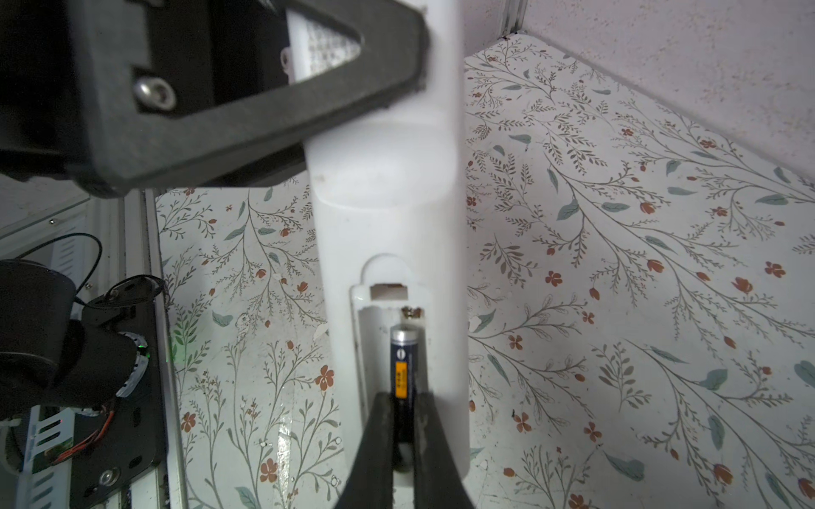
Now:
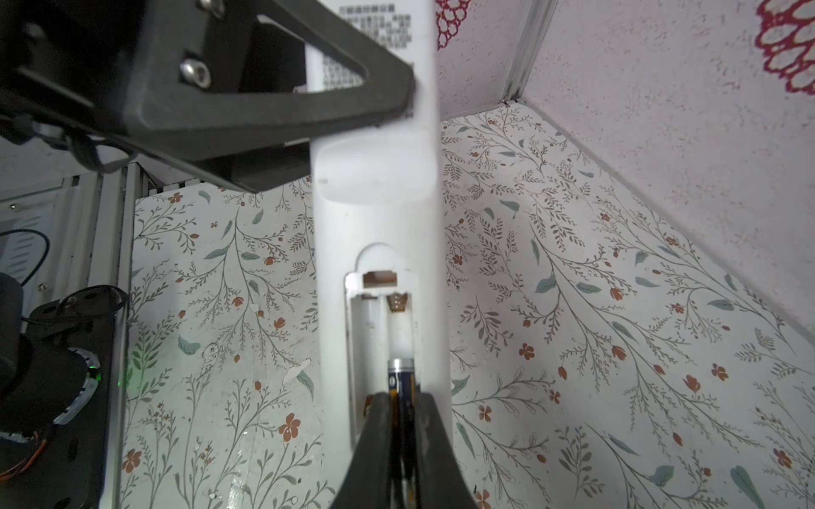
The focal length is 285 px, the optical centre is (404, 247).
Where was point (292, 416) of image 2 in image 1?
[326, 368]
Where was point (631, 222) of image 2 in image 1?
[658, 132]
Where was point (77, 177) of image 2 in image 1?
hidden
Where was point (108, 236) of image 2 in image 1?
[136, 233]
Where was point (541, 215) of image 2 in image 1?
[556, 143]
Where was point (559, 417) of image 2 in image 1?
[595, 336]
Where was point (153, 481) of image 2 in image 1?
[210, 437]
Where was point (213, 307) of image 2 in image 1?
[239, 281]
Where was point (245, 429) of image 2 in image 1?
[284, 384]
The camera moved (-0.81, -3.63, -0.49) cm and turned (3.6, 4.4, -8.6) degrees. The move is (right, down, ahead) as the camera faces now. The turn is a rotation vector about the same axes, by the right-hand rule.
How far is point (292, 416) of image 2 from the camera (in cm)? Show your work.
Match in image 1: (326, 368)
Lens distortion: small, but non-square pixels can throw off triangulation
Depth by eye ~ 26.6 cm
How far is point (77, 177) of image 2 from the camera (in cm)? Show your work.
Match in image 1: hidden, so can't triangulate
Depth by eye ~ 41.7 cm
